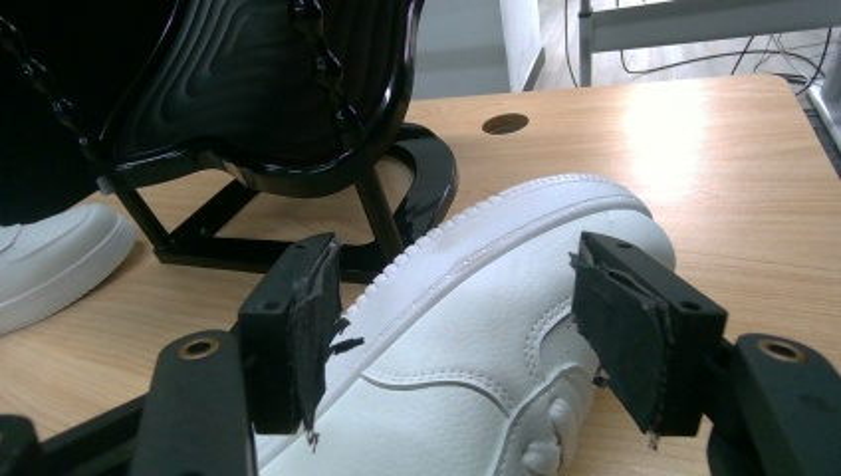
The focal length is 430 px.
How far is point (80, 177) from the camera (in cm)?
62.8
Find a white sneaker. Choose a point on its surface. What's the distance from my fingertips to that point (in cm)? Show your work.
Where the fingertips would meet: at (453, 262), depth: about 11.2 cm
White sneaker: at (459, 395), depth: about 12.5 cm
Ahead = object depth - fingertip depth = 12.5 - 11.2 = 1.3 cm
Right of the fingertips: about 0.3 cm
Down from the fingertips: about 3.9 cm
Distance = sqrt(ahead^2 + right^2 + down^2) = sqrt(1.3^2 + 0.3^2 + 3.9^2) = 4.1 cm
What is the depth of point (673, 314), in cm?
6.8
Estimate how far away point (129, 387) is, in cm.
29.1
